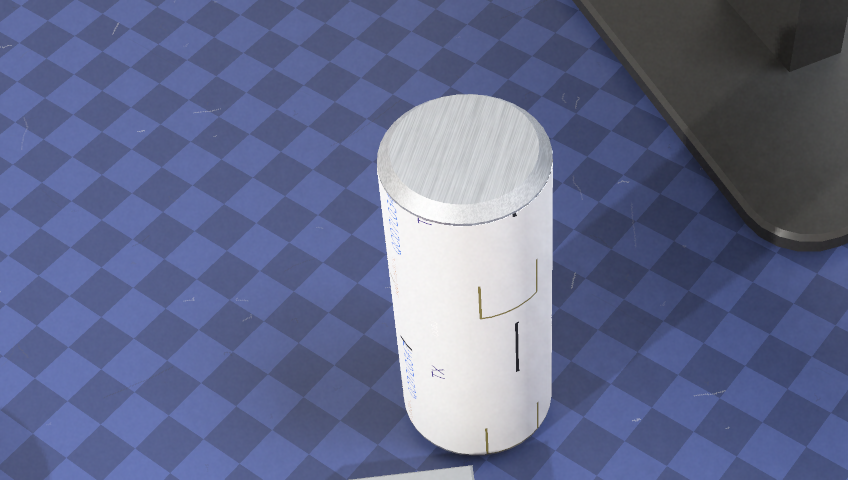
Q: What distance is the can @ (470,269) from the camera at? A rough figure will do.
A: Maybe 0.49 metres.
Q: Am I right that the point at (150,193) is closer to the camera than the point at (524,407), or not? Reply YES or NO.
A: NO
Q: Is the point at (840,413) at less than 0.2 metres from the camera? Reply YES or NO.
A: NO
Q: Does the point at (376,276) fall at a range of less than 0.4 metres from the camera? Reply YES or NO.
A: NO
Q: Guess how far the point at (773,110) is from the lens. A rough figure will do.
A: About 0.66 metres.
